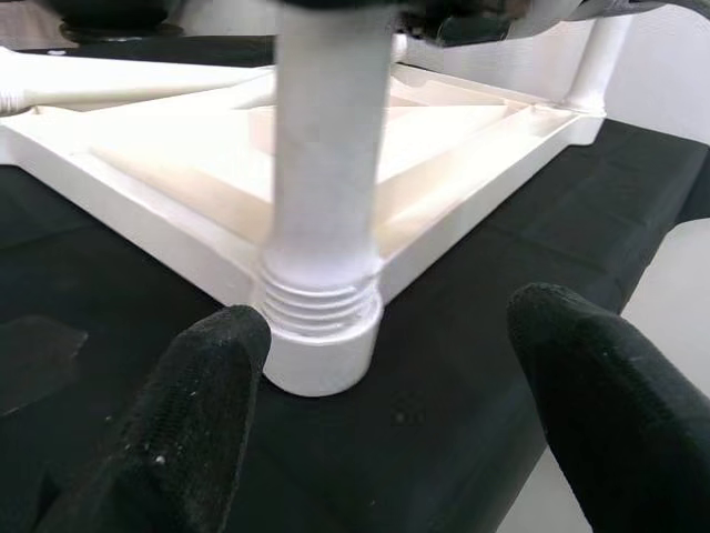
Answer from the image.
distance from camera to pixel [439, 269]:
300 mm.
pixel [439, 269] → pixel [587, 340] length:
228 mm.
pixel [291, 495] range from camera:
177 mm.
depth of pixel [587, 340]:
73 mm.
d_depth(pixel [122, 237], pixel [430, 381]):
57 mm.
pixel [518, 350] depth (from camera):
97 mm.
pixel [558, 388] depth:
79 mm.
